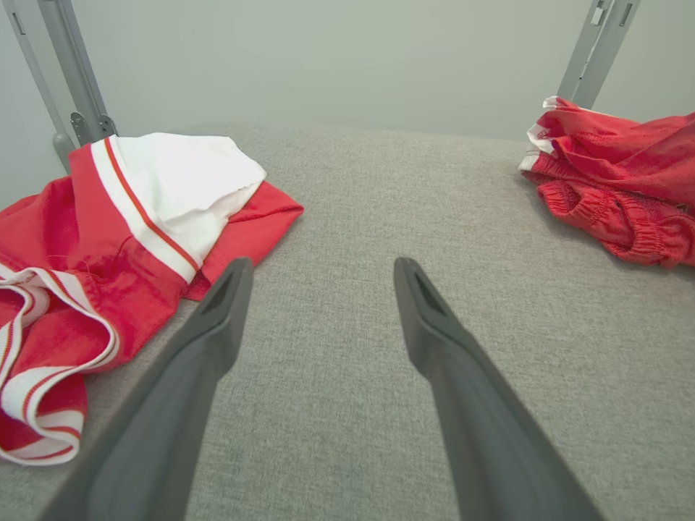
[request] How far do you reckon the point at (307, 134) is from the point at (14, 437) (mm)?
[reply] 377 mm
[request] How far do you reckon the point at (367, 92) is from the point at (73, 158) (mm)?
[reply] 605 mm
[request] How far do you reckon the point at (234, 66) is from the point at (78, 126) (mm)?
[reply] 388 mm
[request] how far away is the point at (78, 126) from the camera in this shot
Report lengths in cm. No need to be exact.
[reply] 72 cm
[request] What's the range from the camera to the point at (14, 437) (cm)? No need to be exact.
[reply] 14 cm
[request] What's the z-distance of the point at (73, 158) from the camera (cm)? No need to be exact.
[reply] 23 cm
